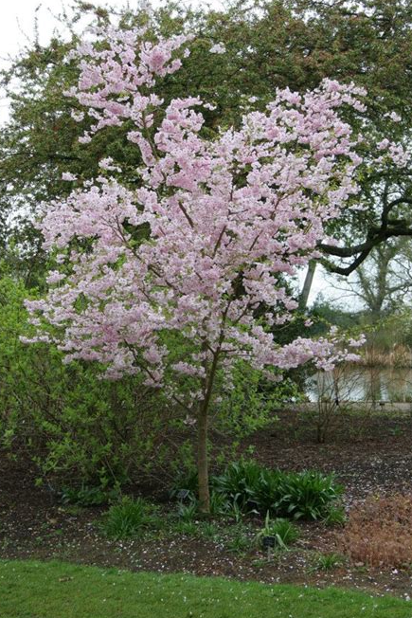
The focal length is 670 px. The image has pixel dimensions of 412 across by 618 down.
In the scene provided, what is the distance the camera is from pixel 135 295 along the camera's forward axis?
5.07 meters

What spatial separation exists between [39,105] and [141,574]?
856 cm

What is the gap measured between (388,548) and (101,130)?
778cm

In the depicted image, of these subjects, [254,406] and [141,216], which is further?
[254,406]

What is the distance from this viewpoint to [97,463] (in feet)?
20.5

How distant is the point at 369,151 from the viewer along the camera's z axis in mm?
10471

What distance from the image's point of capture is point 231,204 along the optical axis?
4635mm

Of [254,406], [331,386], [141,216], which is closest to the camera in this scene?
[141,216]

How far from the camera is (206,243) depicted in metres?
4.82

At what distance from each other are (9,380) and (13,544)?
56.1 inches

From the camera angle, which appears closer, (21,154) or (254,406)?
(254,406)

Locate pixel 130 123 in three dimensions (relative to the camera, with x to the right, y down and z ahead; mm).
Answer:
(-1115, -2726, 9925)

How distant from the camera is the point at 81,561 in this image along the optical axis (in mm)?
4686

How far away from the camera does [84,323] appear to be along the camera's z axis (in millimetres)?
5107

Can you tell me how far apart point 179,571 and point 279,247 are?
2345 millimetres

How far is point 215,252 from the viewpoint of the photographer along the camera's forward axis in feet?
16.1

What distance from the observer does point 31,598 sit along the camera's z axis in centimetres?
405

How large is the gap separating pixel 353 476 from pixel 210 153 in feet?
12.6

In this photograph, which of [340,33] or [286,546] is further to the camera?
[340,33]

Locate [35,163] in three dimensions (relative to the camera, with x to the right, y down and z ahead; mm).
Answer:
(-2993, -2553, 11843)

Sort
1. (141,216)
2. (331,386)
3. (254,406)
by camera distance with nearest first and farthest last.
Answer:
(141,216) < (254,406) < (331,386)

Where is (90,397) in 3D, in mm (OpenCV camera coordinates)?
(-993, 761, 5785)

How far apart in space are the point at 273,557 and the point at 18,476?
3.59 m
